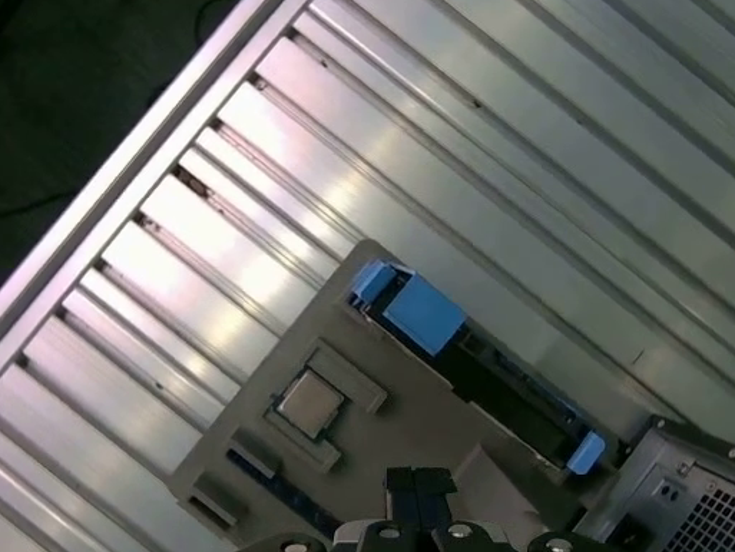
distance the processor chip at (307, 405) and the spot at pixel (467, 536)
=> Around 252 millimeters.
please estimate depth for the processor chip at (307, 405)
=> Around 355 millimeters.
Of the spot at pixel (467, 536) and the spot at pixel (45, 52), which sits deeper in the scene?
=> The spot at pixel (45, 52).
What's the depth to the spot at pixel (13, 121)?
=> Around 1201 millimeters.
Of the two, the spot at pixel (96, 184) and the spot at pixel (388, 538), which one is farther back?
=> The spot at pixel (96, 184).
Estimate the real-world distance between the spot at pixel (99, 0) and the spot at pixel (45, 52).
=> Around 159 millimeters.
